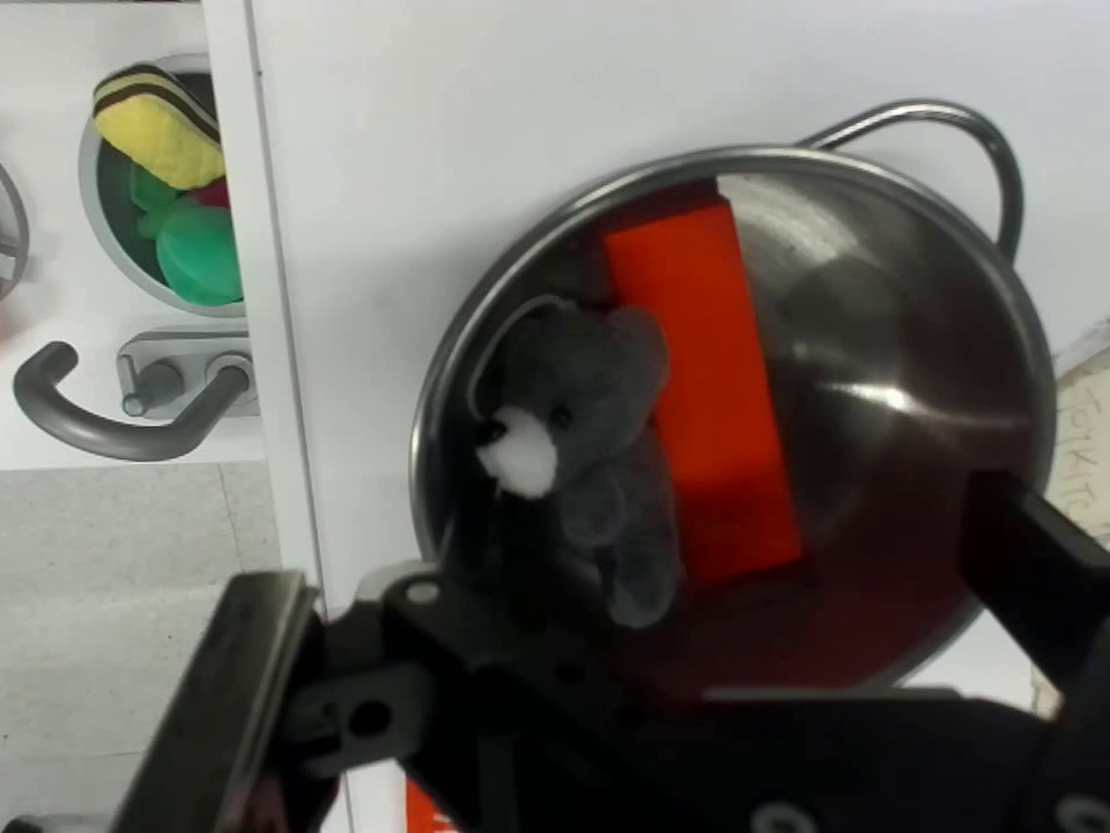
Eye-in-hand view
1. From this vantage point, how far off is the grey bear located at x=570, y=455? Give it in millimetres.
159 millimetres
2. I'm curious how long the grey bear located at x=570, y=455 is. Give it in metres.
0.056 metres
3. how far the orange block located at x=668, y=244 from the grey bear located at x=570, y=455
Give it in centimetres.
4.7 centimetres
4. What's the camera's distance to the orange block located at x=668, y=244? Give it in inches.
6.7 inches
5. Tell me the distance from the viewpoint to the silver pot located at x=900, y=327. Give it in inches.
7.1 inches
